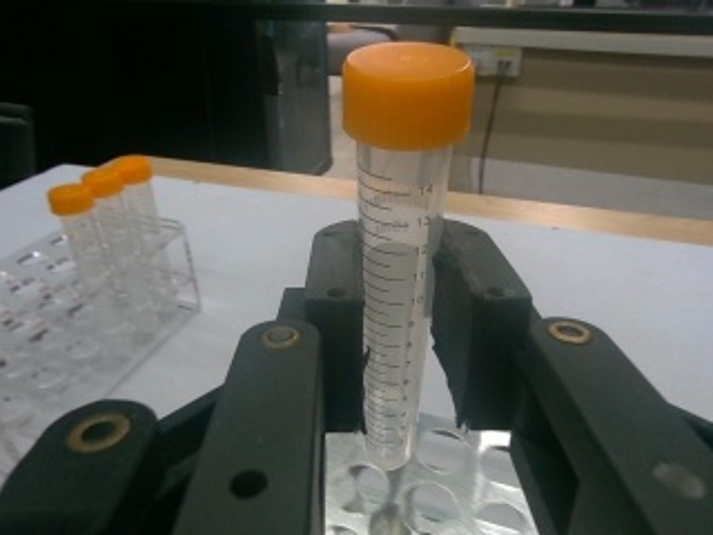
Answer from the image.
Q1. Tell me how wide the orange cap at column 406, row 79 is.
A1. 2.0 cm

